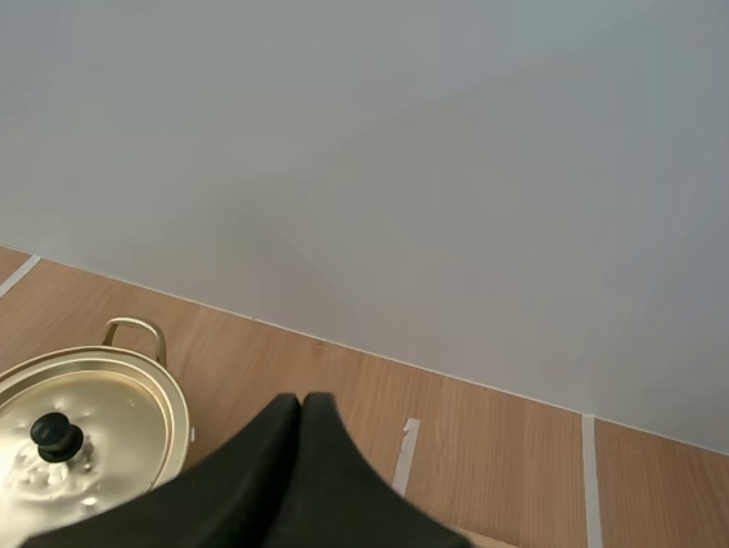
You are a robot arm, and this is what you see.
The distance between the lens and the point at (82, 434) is 341 millimeters.
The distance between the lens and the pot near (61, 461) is 328 millimeters.
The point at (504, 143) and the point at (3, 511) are 388 millimeters apart.
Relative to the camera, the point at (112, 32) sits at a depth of 328 millimeters.
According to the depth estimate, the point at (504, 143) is 307 millimeters from the camera.
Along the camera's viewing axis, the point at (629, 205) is 314 millimeters out.
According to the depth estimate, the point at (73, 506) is 314 millimeters from the camera.
